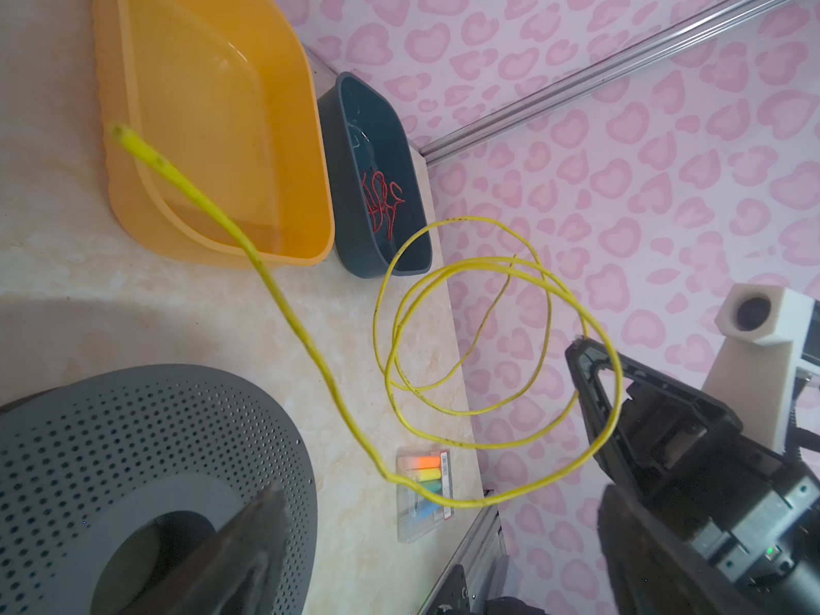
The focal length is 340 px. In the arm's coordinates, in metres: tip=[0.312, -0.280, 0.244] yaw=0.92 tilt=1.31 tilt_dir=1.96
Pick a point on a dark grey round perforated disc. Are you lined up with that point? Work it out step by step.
Dark grey round perforated disc: at (136, 445)
Going straight down, the gripper lands at: (113, 514)
Gap right in the image ≈ -0.002 m
Gap up in the image ≈ 0.029 m
Image right, in the arm's axes = (cos(yaw), sin(yaw)) = (cos(0.92), sin(0.92)) = (0.606, 0.796)
Image up, in the arm's axes = (-sin(yaw), cos(yaw)) = (-0.796, 0.606)
Move = gap right * image right + gap up * image up = -0.002 * (0.606, 0.796) + 0.029 * (-0.796, 0.606) = (-0.024, 0.016) m
Target = tip + move = (0.312, -0.280) + (-0.024, 0.016) = (0.288, -0.264) m
Length of the move = sqrt((-0.024)^2 + 0.016^2) = 0.029 m
Lined up (within 0.02 m)? 0.029 >= 0.02, so no
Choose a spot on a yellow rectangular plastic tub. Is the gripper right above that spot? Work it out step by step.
Yellow rectangular plastic tub: at (204, 75)
Going straight down, the gripper lands at: (113, 514)
Gap right in the image ≈ -0.033 m, ignoring height (the point only appears right of the landing spot because of the viewpoint)
Gap up in the image ≈ 0.329 m
Image right, in the arm's axes = (cos(yaw), sin(yaw)) = (cos(0.92), sin(0.92)) = (0.606, 0.796)
Image up, in the arm's axes = (-sin(yaw), cos(yaw)) = (-0.796, 0.606)
Move = gap right * image right + gap up * image up = -0.033 * (0.606, 0.796) + 0.329 * (-0.796, 0.606) = (-0.282, 0.173) m
Target = tip + move = (0.312, -0.280) + (-0.282, 0.173) = (0.030, -0.107) m
Length of the move = sqrt((-0.282)^2 + 0.173^2) = 0.331 m
Lined up (within 0.02 m)? 0.331 >= 0.02, so no
